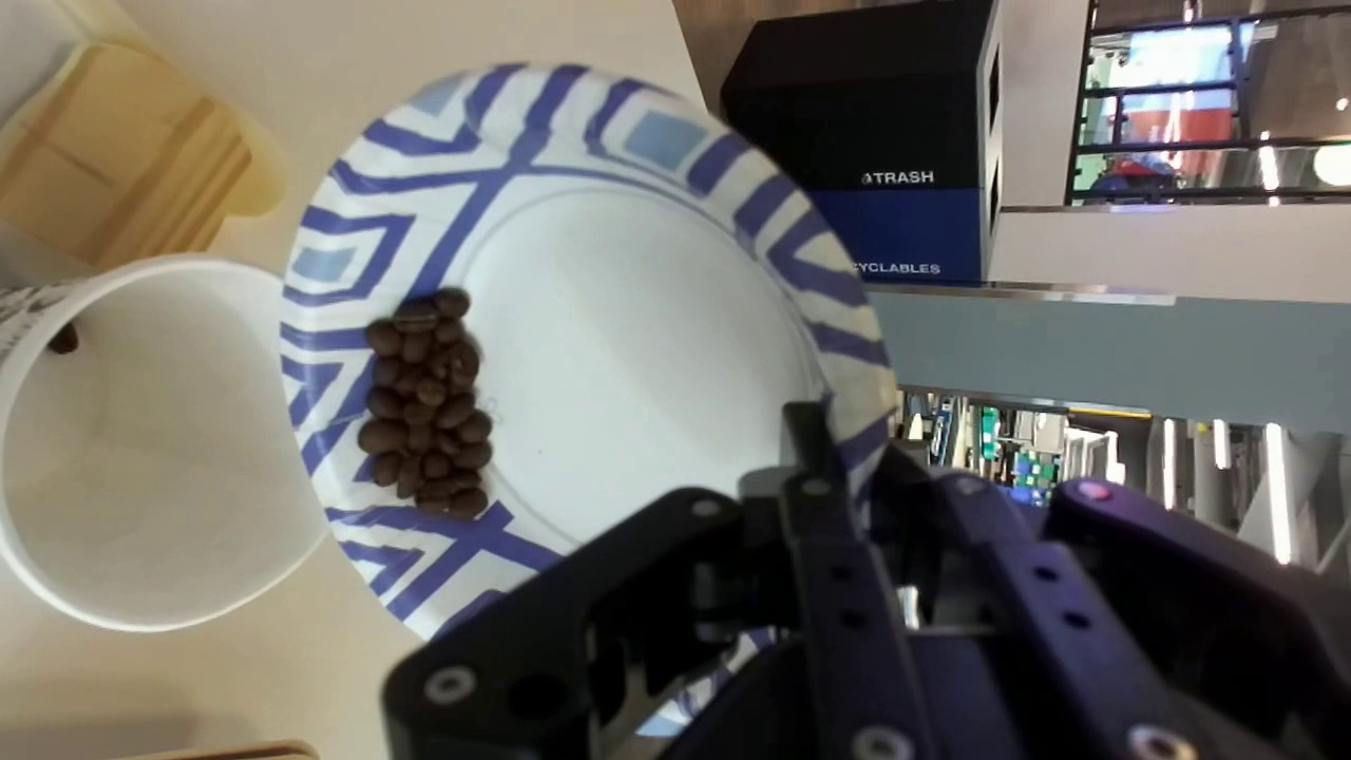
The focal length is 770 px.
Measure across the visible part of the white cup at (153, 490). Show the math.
Actual size ≈ 8.5 cm
Endpoints: (113, 272), (179, 627)
Size in the image = √((179 - 113)² + (627 - 272)²) = 361 px
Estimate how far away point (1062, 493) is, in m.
0.123
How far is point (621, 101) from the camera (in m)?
0.143
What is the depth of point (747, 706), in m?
0.085
